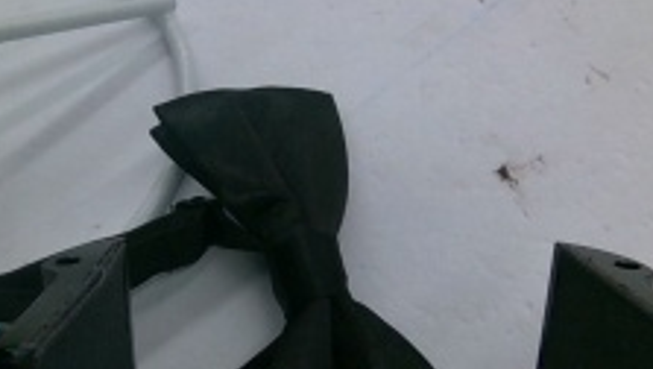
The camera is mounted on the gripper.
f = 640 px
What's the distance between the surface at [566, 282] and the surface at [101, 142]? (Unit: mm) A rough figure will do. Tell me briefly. My estimate is 124 millimetres.
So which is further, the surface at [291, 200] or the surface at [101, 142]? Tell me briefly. the surface at [101, 142]
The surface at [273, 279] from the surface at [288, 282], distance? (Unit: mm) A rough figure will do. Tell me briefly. About 5 millimetres.
